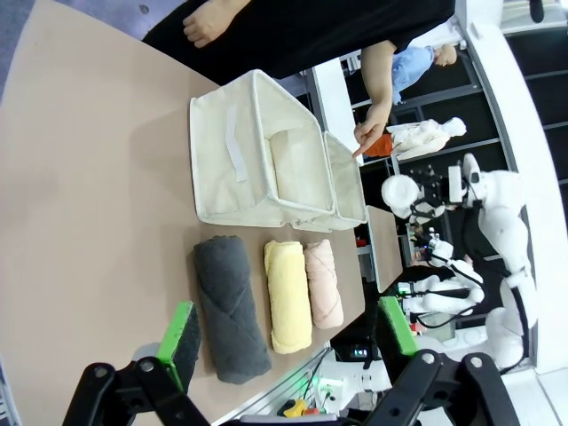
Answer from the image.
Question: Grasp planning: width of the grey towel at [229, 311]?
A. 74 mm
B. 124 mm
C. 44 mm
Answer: A

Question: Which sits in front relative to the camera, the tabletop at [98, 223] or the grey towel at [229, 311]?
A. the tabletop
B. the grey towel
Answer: A

